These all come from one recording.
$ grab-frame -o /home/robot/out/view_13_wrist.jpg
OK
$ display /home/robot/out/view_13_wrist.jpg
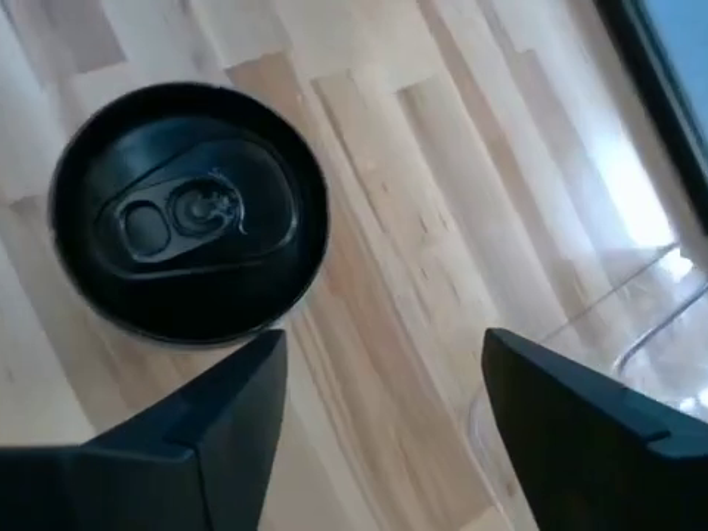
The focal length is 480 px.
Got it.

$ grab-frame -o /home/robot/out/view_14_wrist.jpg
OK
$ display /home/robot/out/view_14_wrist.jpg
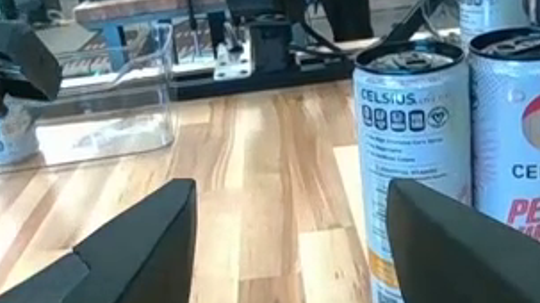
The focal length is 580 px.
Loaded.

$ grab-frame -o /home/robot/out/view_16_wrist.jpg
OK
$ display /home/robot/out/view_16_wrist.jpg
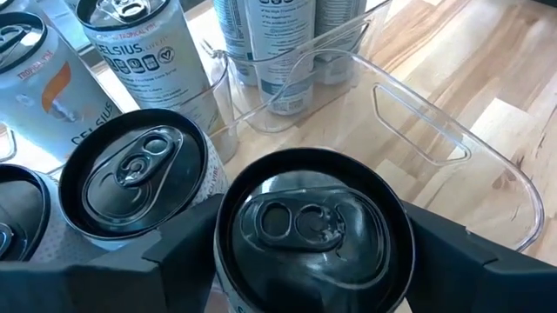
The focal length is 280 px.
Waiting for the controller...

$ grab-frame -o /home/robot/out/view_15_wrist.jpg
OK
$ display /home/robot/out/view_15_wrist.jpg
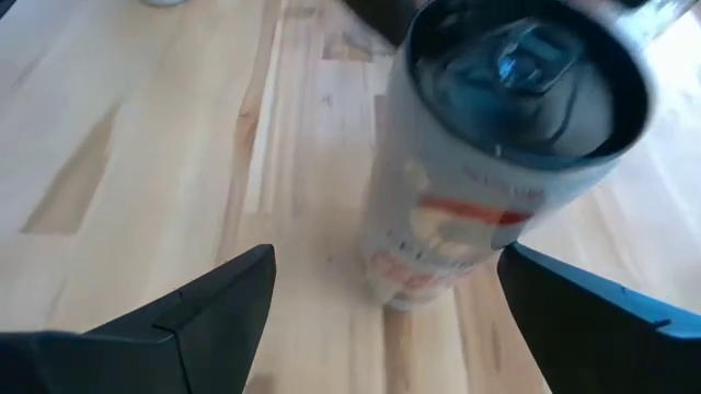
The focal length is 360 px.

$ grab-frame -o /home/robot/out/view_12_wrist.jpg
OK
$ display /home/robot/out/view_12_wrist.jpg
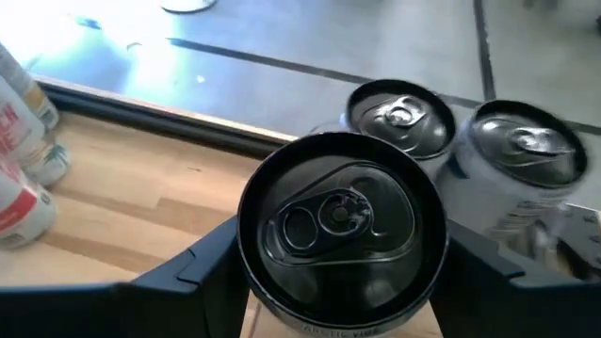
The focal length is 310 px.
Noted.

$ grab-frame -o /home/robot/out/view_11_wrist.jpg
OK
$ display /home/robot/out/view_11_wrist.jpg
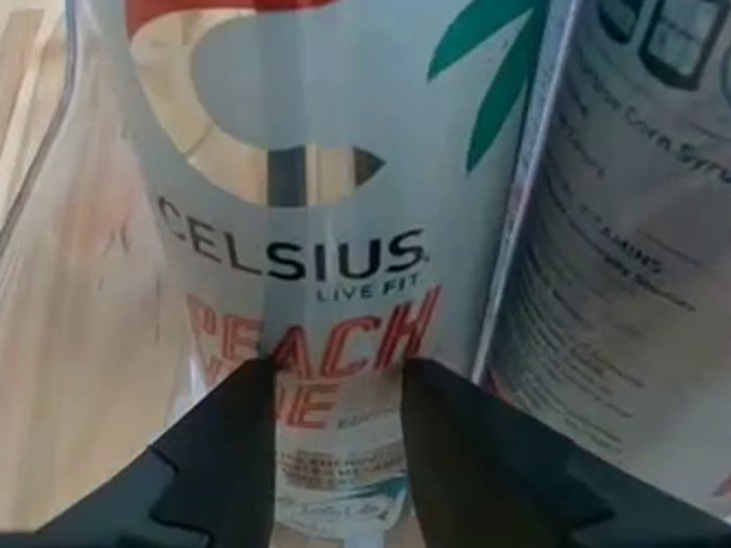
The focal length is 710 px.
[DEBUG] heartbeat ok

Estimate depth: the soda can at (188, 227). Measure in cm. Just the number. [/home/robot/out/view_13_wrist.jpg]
14.9
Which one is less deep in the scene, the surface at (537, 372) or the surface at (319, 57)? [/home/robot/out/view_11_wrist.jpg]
surface at (319, 57)
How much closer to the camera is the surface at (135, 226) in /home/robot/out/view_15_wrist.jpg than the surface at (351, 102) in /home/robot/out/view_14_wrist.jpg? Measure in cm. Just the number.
47.7
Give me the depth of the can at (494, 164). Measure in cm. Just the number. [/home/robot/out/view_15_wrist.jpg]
8.0
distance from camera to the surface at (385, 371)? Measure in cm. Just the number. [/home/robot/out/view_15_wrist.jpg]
18.4
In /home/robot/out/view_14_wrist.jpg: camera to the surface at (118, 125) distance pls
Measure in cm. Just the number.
69.7
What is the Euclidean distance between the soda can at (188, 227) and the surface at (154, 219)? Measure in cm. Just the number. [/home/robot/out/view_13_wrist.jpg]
1.0
